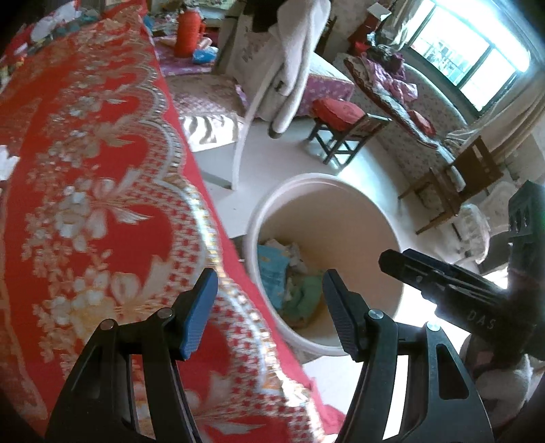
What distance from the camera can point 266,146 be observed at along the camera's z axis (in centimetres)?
130.1

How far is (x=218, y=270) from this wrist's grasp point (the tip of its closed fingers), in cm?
5.6

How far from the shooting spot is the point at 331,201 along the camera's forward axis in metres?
0.355

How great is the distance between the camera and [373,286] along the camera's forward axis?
0.345 m

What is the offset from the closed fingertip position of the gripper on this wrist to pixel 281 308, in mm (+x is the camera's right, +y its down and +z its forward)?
(25, 136, 269)

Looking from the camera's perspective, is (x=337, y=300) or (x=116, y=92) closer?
(x=337, y=300)

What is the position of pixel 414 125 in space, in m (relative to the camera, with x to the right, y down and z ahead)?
(1.447, -0.978, 1.556)

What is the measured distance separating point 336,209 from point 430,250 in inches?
66.92

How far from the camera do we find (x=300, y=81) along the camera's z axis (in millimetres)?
530

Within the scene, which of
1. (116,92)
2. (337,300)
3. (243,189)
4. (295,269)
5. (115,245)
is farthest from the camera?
(243,189)

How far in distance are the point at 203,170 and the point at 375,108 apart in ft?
5.915

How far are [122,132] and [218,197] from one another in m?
0.853

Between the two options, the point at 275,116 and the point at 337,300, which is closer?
the point at 337,300

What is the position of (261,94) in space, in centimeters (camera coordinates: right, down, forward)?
(-2.6, -43.8, 62.1)

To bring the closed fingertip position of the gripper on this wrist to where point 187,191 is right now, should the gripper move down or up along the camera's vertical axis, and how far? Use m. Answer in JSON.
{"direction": "up", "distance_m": 0.065}

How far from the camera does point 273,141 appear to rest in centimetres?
134.0

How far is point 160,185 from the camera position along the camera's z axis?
181mm

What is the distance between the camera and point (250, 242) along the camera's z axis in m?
0.234

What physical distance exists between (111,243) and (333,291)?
176mm

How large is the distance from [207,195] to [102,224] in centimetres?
11.4

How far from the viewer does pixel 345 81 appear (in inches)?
51.94

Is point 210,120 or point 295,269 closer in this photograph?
point 295,269

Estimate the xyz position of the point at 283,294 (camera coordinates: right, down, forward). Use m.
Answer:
(0.029, 0.140, 0.401)

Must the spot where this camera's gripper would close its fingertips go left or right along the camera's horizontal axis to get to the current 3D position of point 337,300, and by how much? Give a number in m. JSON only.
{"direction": "right", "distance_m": 0.032}

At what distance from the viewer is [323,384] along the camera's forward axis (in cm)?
76.3

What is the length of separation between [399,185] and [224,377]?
2.009 metres

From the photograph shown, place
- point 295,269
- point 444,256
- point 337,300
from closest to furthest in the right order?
point 337,300 → point 295,269 → point 444,256
